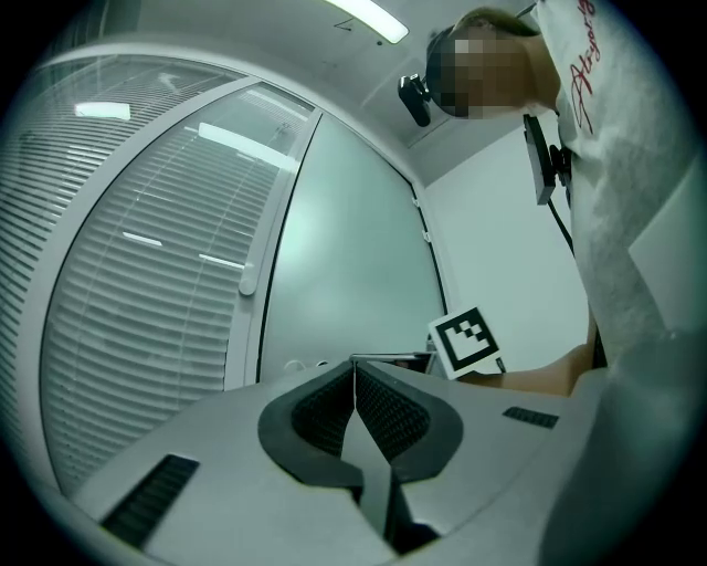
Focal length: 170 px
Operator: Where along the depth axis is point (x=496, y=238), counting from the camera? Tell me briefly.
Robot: From where the picture was taken, point (x=496, y=238) is about 867 millimetres away.
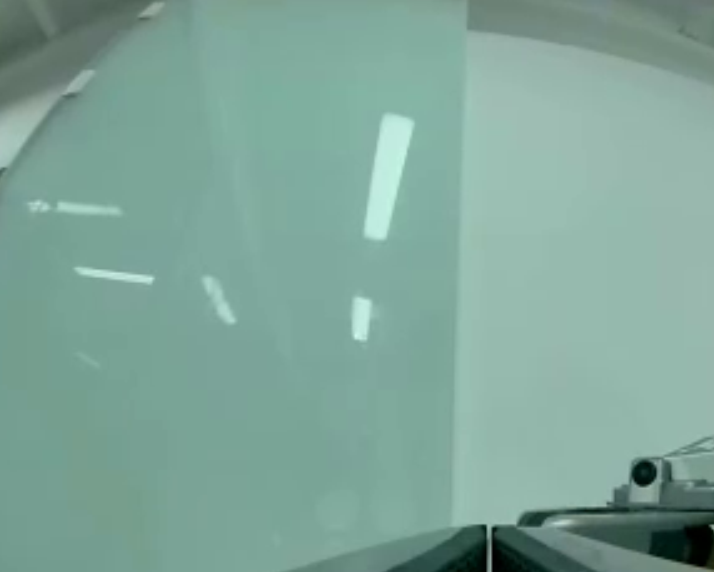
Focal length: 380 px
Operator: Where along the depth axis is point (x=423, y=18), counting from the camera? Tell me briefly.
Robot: From where the picture was taken, point (x=423, y=18) is about 1218 millimetres away.
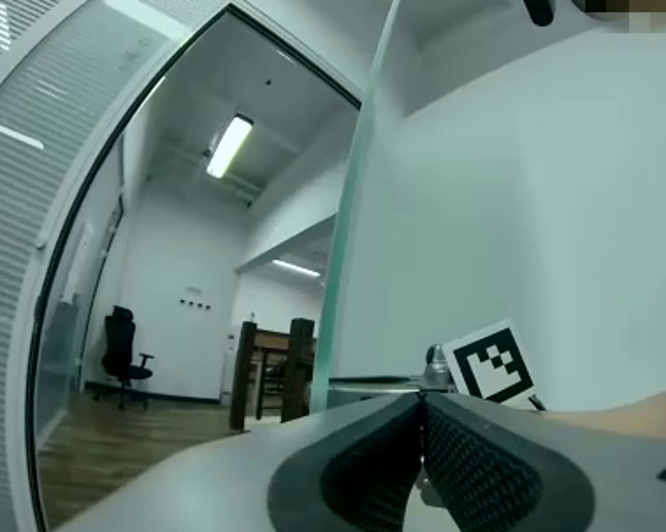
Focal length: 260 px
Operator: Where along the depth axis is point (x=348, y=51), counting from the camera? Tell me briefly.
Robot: From where the picture was taken, point (x=348, y=51) is about 1287 millimetres away.
